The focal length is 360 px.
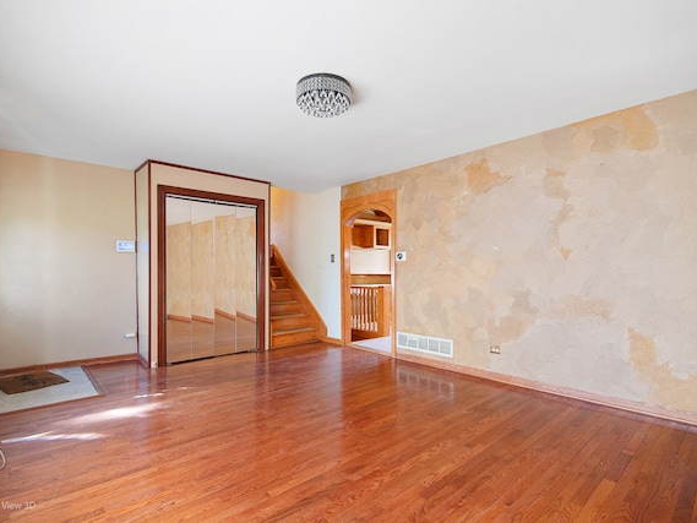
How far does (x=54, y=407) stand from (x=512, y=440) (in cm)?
389

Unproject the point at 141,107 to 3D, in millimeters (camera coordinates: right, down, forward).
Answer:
(-1786, -1330, 3070)

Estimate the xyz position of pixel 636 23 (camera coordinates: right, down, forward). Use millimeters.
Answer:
(1684, -1392, 2114)

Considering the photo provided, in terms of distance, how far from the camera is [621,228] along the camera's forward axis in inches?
127

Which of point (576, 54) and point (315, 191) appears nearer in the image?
point (576, 54)

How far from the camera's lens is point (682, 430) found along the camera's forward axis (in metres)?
2.78

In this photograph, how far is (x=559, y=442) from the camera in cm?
258

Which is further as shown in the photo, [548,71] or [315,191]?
[315,191]

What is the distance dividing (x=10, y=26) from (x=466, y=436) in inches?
156

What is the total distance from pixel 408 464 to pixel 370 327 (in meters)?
4.77

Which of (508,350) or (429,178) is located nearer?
(508,350)

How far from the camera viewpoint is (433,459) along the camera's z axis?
91.6 inches

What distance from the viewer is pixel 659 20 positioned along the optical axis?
2083 mm

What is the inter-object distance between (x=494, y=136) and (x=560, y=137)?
0.62m

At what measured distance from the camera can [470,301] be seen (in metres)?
4.28

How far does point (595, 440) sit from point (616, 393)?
881 millimetres

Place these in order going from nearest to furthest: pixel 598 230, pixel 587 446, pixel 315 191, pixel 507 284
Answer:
1. pixel 587 446
2. pixel 598 230
3. pixel 507 284
4. pixel 315 191

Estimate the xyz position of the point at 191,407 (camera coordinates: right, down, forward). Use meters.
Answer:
(-1.42, 1.32, 3.23)

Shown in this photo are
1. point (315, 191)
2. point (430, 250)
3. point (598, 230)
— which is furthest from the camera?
point (315, 191)

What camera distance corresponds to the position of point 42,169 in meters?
4.45

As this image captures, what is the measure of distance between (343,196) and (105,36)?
4.05m

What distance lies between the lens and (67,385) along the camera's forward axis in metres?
3.82

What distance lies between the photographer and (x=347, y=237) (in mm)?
5945
